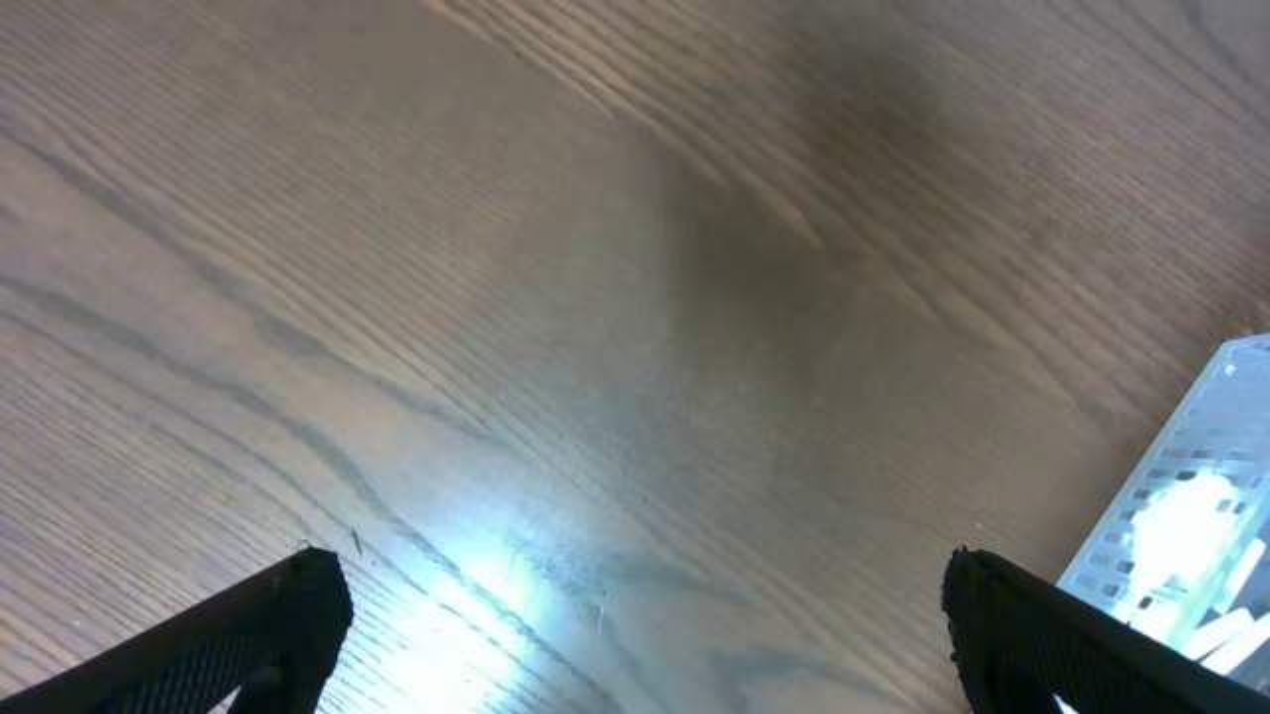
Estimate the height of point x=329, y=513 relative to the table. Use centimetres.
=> Around 0.0 centimetres
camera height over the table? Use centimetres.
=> Around 34.5 centimetres
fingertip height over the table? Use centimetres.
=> Around 24.7 centimetres
